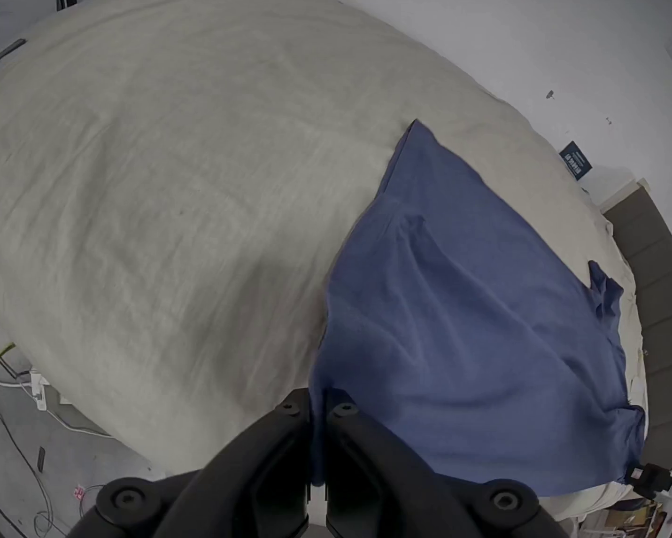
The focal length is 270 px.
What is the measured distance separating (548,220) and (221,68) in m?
0.51

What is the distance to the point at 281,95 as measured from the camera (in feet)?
0.68

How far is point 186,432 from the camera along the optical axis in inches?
3.71

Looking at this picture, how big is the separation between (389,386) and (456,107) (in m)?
0.46

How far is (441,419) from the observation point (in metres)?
0.15

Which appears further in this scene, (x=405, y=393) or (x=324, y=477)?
(x=405, y=393)

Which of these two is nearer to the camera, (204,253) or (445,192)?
(204,253)

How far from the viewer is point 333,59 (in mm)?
283

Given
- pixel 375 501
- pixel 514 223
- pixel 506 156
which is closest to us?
pixel 375 501

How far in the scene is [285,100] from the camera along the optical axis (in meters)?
0.21

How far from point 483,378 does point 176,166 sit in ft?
0.86

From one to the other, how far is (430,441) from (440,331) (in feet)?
0.24

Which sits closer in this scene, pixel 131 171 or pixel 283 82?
pixel 131 171

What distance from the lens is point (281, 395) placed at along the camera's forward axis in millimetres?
117

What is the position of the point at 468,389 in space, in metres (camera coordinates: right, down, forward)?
(0.096, 0.085, 0.164)

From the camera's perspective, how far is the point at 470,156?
30.3 centimetres

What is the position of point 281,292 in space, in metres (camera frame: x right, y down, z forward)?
(-0.029, 0.012, 0.138)

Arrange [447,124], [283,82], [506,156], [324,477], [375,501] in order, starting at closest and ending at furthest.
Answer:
[375,501], [324,477], [283,82], [447,124], [506,156]

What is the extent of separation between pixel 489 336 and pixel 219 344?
193 mm

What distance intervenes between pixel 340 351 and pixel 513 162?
46.0 cm

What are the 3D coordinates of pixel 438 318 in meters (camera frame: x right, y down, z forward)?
(0.070, 0.033, 0.172)

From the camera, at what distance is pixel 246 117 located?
0.593ft

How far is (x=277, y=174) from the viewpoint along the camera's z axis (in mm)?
168
